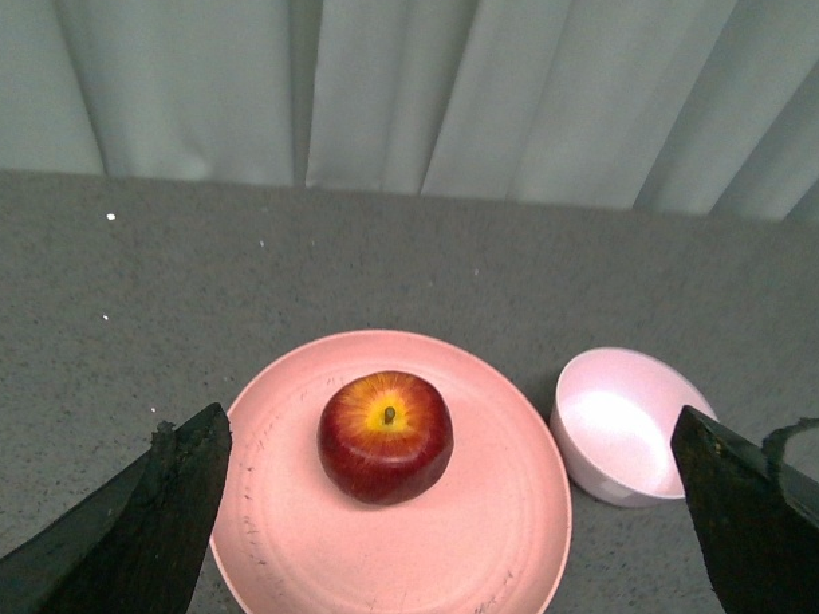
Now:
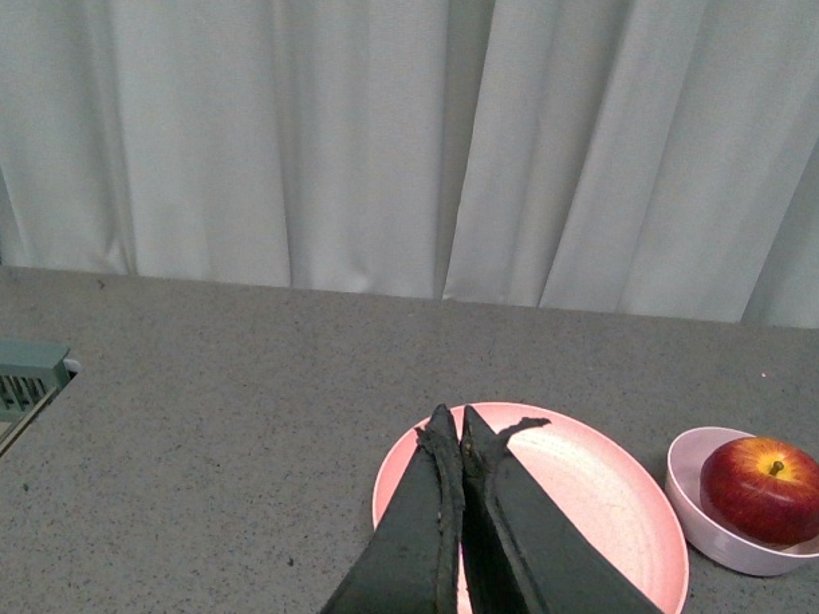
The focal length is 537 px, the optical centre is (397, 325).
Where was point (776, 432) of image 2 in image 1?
[661, 337]
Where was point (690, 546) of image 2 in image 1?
[575, 486]
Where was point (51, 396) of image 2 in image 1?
out of view
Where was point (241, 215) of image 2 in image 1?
[7, 70]
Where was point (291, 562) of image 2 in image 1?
hidden
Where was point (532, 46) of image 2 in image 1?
out of view
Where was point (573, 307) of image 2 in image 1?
[458, 194]
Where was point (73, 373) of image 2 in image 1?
out of view
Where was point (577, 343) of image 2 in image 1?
[461, 241]
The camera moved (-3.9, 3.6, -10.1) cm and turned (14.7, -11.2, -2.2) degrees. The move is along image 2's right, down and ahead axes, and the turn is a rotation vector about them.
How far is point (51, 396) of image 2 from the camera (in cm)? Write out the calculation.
Same point in image 1: out of view, so can't triangulate
Estimated depth ≈ 54.8 cm
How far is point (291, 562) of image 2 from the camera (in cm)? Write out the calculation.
Same point in image 1: hidden, so can't triangulate
Estimated depth ≈ 37.5 cm
